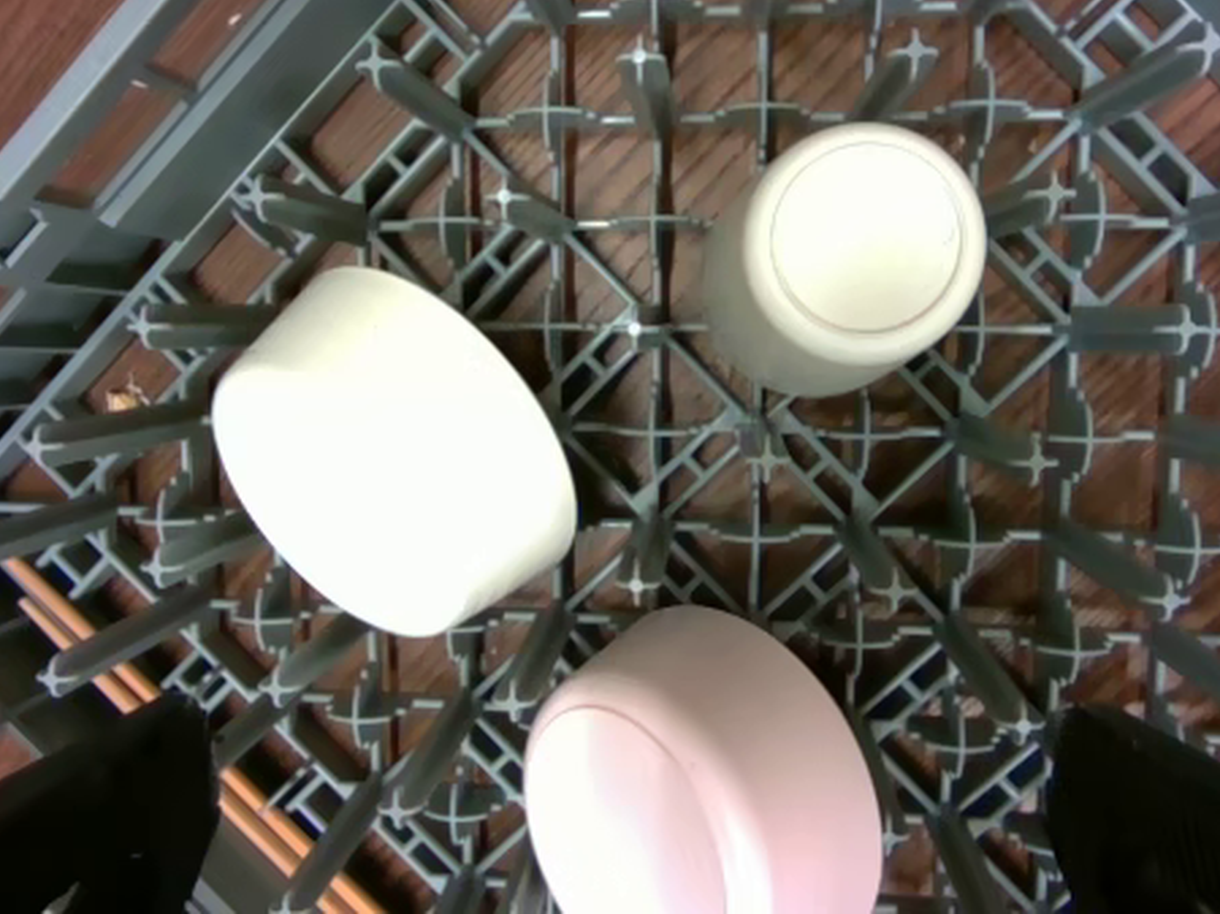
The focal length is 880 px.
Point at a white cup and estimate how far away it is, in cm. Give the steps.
Position in the image: (394, 457)
Opposite edges: (268, 332), (521, 585)
Size in the image = sqrt((521 - 268)^2 + (585 - 332)^2) = 358 px
Physical size: about 10.2 cm
Depth = focal length * physical size / size in the image = 880 * 10.2 / 358 = 25.1 cm
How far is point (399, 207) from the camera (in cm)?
33.8
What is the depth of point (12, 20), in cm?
35.7
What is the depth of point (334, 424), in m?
0.230
